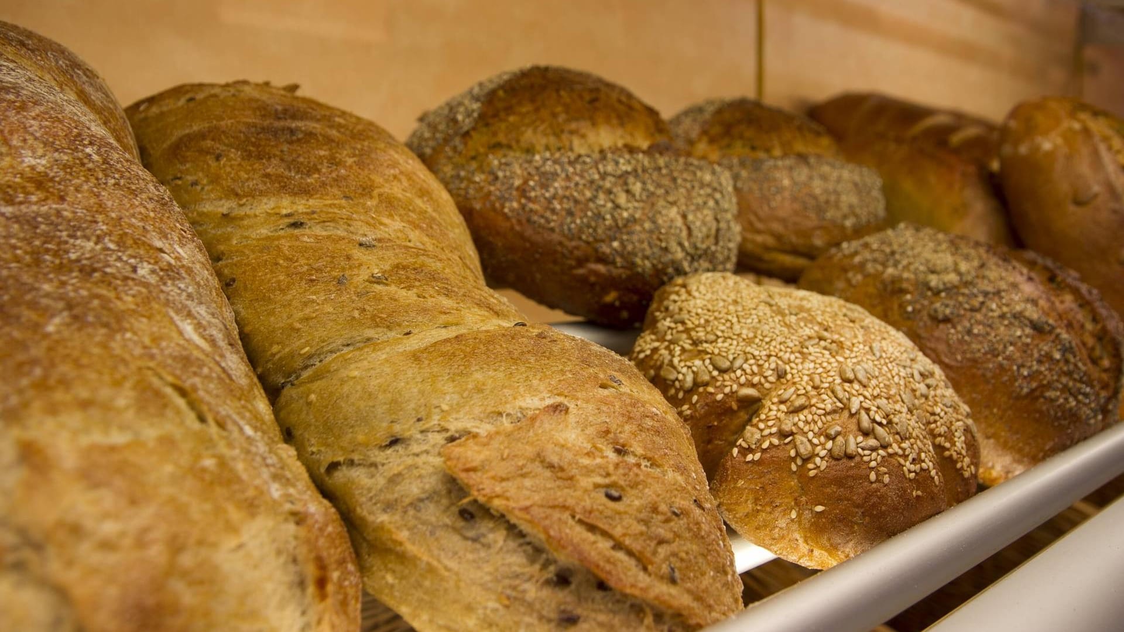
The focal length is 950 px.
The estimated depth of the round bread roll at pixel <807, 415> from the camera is 39.4 cm.
